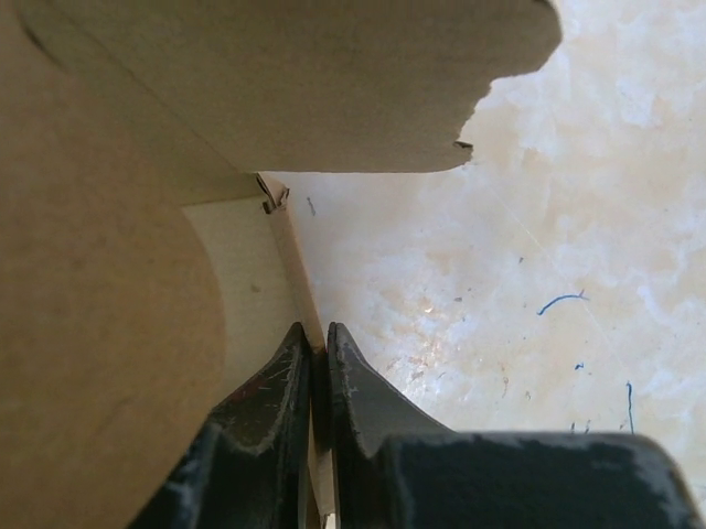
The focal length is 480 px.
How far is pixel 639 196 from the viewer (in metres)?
0.190

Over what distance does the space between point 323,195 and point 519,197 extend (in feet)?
0.247

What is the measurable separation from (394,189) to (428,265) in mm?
32

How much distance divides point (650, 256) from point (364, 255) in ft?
0.375

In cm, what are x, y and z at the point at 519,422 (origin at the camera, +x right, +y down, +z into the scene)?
(6.6, 6.3, 19.1)

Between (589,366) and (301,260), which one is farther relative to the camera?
(589,366)

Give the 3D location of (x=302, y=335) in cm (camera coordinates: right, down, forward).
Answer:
(-1.4, 1.9, 13.0)

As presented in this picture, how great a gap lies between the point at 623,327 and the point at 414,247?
0.091 m

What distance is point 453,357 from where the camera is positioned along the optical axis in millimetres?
187

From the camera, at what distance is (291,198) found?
0.178m

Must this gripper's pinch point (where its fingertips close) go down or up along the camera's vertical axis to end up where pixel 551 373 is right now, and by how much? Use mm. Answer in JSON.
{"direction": "down", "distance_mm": 22}

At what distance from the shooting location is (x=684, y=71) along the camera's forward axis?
18.9 centimetres

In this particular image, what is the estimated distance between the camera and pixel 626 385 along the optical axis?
19.4cm

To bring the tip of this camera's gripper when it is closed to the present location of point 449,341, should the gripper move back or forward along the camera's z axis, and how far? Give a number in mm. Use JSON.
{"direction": "forward", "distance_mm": 38}

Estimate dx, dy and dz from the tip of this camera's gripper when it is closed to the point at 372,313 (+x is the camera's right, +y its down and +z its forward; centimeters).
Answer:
(1.6, -0.3, 3.5)

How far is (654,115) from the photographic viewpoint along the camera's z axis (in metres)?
0.189

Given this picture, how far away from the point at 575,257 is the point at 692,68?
86mm

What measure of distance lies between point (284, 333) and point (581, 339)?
0.386ft

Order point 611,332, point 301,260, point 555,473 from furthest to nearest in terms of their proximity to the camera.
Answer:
point 611,332 > point 301,260 > point 555,473

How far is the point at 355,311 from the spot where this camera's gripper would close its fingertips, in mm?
36

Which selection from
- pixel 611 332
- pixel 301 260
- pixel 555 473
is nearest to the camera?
pixel 555 473

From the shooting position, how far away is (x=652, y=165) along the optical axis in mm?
190

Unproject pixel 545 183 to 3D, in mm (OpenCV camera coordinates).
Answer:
(74, -31, 186)

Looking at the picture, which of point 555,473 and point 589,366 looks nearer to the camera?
point 555,473

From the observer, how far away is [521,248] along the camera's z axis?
0.187m

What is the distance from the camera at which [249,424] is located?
0.241ft

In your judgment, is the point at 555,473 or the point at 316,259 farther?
the point at 316,259
